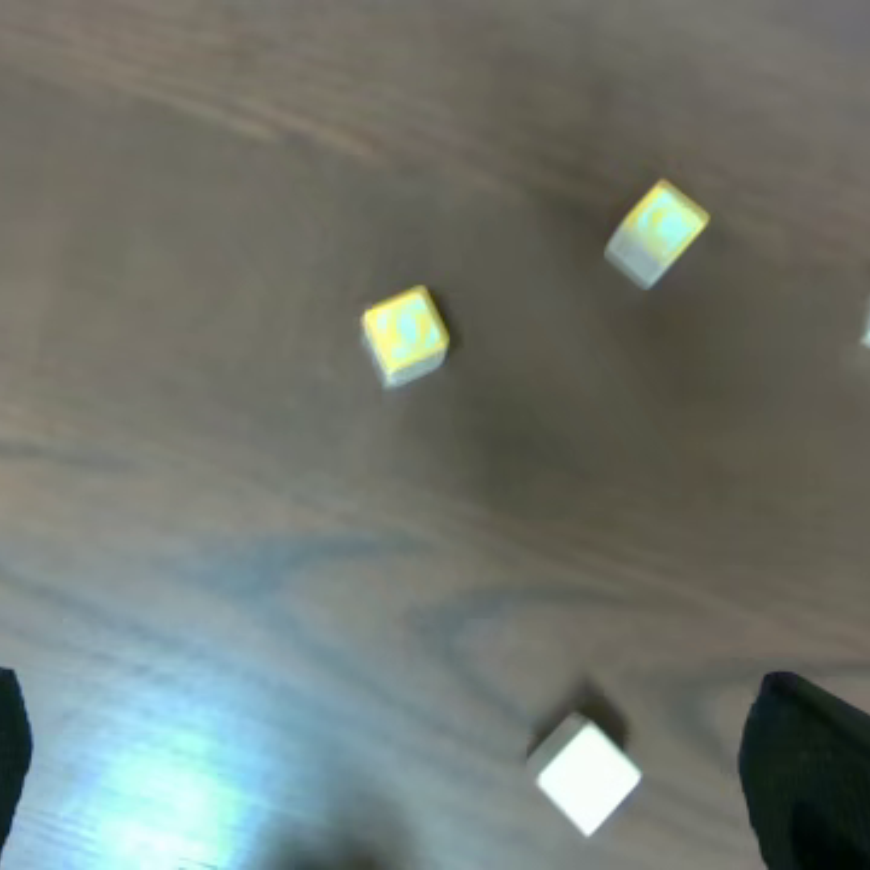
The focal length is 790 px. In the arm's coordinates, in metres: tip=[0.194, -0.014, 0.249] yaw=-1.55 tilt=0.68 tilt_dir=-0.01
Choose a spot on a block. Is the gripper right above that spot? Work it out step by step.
Block: at (653, 238)
Where the gripper would land: (361, 642)
Offset right in the image ≈ 0.132 m
Offset up in the image ≈ 0.180 m
Image right, in the arm's axes = (cos(yaw), sin(yaw)) = (cos(-1.55), sin(-1.55)) = (0.021, -1.000)
Image up, in the arm's axes = (-sin(yaw), cos(yaw)) = (1.000, 0.021)
Move = offset right × image right + offset up × image up = 0.132 × (0.021, -1.000) + 0.180 × (1.000, 0.021) = (0.183, -0.128) m
New position = tip + move = (0.194, -0.014) + (0.183, -0.128) = (0.377, -0.142) m
Length of the move = √(0.183² + (-0.128)²) = 0.223 m
Lined up (within 0.02 m)? 0.223 ≥ 0.02, so no
